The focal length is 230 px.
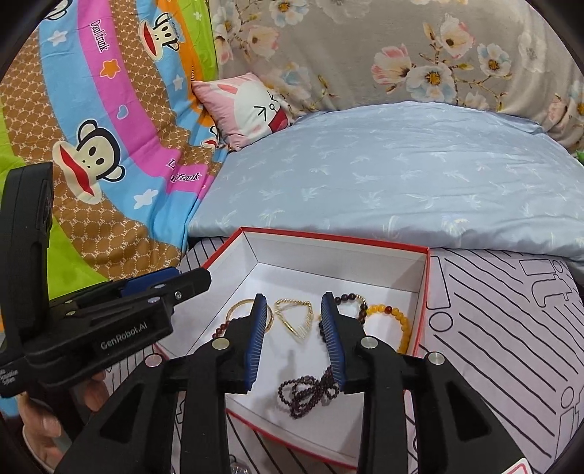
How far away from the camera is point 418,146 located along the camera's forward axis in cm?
43.5

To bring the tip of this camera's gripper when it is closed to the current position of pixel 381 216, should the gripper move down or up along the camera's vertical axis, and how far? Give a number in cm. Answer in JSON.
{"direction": "up", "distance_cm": 7.5}

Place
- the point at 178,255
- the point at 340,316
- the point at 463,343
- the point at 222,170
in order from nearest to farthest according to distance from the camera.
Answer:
the point at 340,316 → the point at 463,343 → the point at 178,255 → the point at 222,170

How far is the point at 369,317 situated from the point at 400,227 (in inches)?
4.58

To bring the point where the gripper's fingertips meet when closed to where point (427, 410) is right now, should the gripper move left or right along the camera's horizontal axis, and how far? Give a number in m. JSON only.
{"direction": "right", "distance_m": 0.042}

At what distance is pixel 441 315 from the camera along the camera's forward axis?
0.18 metres

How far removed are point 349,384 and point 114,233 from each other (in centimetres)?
47.7

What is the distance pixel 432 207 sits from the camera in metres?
0.26

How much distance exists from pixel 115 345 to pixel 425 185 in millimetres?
397

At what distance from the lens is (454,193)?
27.3 centimetres

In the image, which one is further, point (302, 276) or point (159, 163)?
point (159, 163)

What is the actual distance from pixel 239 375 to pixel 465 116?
96.1cm

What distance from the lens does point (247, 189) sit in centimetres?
45.3

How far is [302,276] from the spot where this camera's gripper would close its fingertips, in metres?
0.15

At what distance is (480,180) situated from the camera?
0.28 m

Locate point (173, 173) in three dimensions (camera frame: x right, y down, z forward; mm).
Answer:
(-312, -188, 512)

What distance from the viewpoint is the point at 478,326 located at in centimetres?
15.7

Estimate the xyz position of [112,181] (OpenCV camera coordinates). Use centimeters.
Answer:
(-40.7, -14.3, 37.4)

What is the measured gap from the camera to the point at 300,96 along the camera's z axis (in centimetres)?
87.5

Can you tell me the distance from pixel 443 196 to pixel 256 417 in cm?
35.7

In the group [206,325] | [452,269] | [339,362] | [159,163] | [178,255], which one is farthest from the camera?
[159,163]

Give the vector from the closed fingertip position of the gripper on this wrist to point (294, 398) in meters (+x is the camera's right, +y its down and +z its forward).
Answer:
(0.000, 0.098, 0.036)

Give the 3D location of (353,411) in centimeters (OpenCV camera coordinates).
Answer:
(5.0, 13.8, 14.5)

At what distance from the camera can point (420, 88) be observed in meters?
0.65

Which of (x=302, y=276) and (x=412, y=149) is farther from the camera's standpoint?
(x=412, y=149)

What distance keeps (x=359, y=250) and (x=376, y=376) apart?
167 millimetres

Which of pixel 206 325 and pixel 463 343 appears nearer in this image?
pixel 463 343
